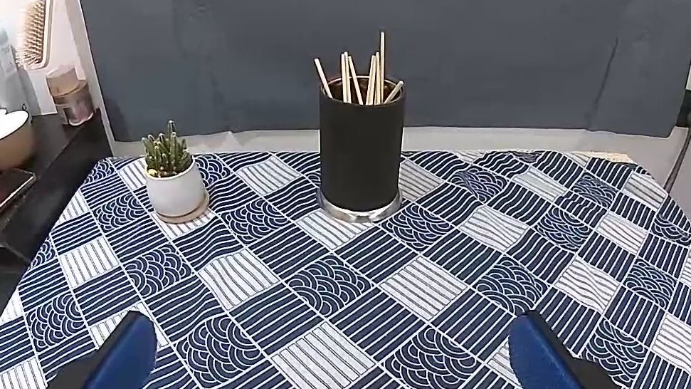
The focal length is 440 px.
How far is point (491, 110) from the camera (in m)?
0.74
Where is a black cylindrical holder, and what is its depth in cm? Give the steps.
Position in the image: (361, 137)
Edge pixels: (319, 148), (401, 153)
Apparent span = √((401 - 319)² + (153 - 148)²) = 82 px
Real span ≈ 10.3 cm
Depth = focal length · real span / apparent span = 440 · 10.3 / 82 = 55.3 cm
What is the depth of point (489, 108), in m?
0.74
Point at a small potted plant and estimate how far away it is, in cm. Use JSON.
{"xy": [175, 186], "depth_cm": 54.1}
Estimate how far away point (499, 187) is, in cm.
62.7
